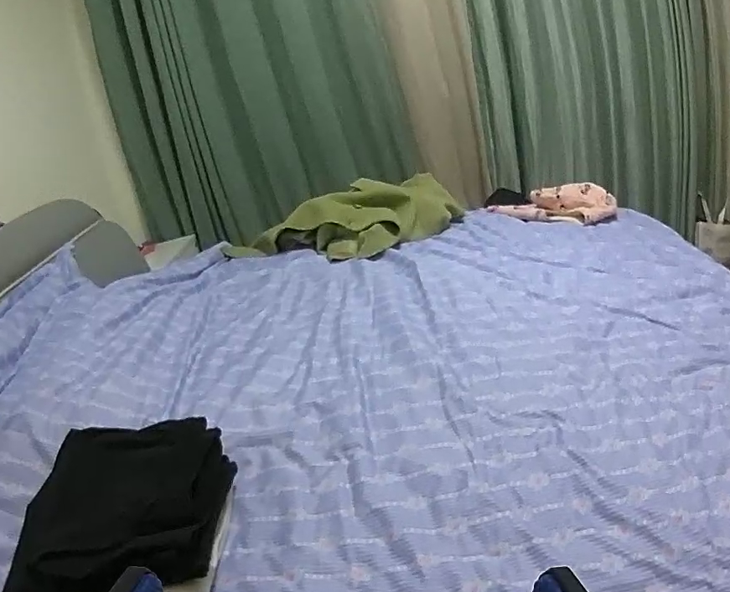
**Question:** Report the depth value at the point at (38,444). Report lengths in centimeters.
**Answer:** 76.2 cm.

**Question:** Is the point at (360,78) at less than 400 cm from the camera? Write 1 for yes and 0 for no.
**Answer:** 1

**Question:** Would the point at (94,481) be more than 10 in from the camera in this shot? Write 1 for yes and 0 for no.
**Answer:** 1

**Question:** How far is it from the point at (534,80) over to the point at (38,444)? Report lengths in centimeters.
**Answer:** 241.0 cm.

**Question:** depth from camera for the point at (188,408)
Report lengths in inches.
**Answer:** 35.8 in.

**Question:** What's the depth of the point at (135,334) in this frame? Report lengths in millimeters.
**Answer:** 1094 mm.

